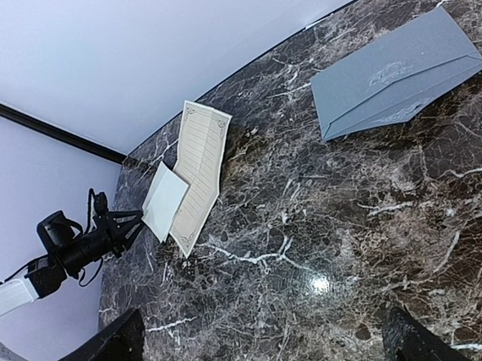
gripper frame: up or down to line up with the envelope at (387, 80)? up
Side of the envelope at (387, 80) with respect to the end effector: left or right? right
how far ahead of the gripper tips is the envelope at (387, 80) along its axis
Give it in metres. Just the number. 0.269
